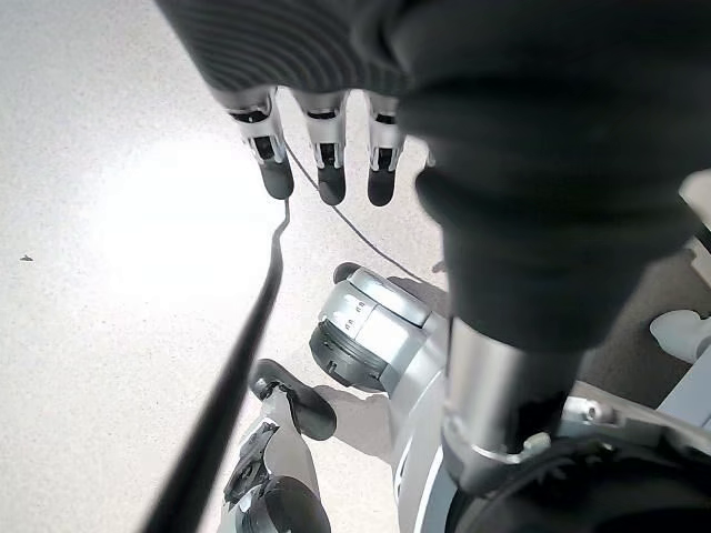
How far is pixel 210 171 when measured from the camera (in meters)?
0.637

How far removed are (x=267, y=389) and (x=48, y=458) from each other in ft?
1.428

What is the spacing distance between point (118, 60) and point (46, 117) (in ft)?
0.551

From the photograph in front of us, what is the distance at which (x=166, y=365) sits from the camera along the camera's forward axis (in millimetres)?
635

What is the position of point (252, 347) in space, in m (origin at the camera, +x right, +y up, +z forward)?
(-0.186, -0.104, 0.646)

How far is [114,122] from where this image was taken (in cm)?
63.5

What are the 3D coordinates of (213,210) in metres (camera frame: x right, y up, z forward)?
(-0.255, 0.152, 0.638)

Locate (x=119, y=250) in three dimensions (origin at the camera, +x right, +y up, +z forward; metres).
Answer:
(-0.426, 0.076, 0.634)

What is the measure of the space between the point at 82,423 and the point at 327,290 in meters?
0.511

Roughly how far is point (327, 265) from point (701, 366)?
669 mm

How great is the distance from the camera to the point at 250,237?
25.23 inches

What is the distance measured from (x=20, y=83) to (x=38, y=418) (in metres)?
0.615

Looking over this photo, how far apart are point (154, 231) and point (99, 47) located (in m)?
0.353

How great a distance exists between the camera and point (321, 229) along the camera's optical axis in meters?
0.654

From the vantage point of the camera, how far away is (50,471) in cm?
62.6

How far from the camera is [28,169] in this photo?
0.630 m

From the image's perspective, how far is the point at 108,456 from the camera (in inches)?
24.84

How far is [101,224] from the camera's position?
63.4 centimetres
